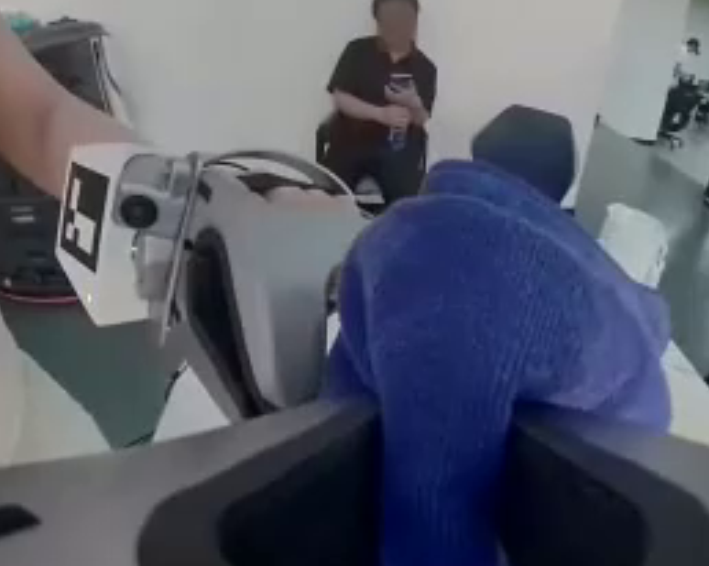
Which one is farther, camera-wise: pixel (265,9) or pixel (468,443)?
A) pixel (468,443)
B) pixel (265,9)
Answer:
B) pixel (265,9)
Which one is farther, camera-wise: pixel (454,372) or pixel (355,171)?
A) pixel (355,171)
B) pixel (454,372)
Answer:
A) pixel (355,171)
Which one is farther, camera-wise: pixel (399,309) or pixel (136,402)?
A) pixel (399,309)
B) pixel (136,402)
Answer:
B) pixel (136,402)
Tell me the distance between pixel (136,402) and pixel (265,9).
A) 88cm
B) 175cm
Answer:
B) 175cm
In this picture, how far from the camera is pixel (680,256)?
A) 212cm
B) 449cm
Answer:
A) 212cm
